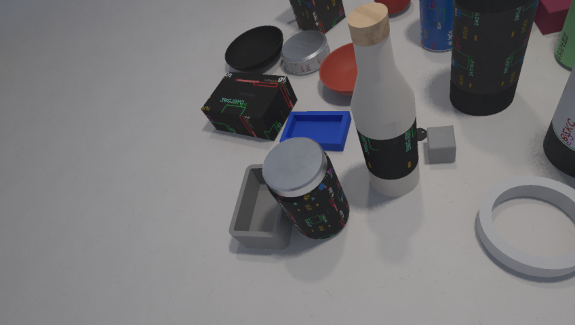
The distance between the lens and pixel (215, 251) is 457 millimetres.
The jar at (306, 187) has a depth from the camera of 325 millimetres.
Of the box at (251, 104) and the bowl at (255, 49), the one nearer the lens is the box.
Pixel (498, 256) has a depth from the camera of 335 millimetres.
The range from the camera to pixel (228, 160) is 547 millimetres.
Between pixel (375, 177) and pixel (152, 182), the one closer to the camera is pixel (375, 177).
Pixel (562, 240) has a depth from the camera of 332 millimetres.
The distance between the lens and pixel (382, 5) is 256 millimetres.
